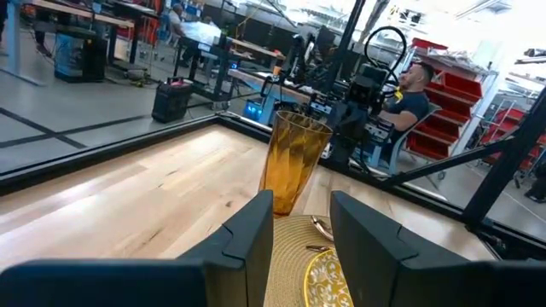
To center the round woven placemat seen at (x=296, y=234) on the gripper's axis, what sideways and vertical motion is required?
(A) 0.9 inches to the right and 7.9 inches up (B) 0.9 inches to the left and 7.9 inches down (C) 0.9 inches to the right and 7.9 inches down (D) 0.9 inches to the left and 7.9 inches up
C
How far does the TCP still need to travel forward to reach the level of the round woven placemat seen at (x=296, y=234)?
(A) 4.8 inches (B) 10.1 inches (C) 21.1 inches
B
